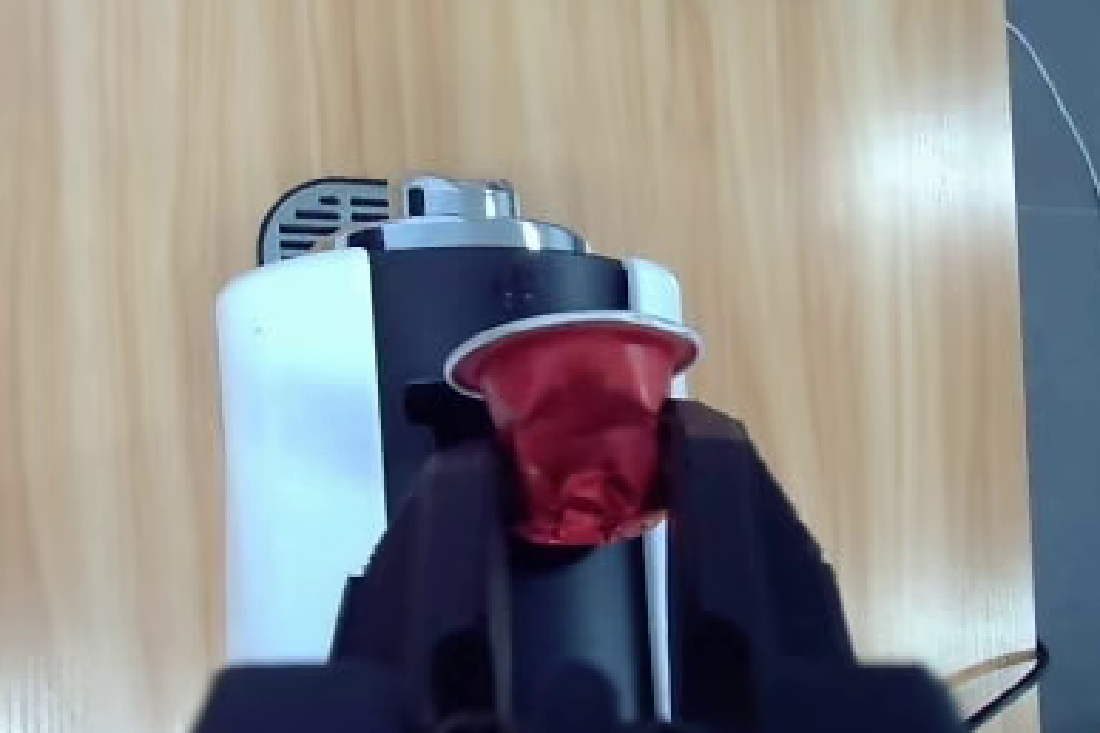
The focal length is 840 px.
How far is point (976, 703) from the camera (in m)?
0.47
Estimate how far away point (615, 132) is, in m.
0.40
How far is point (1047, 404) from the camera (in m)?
1.48
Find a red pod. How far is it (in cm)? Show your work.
Location: (578, 384)
Endpoints: (572, 313), (572, 544)
Apparent size = 544 - 313 = 231 px
Real size ≈ 3.2 cm
Distance from the camera = focal length * real size / apparent size = 840 * 3.2 / 231 = 11.6 cm
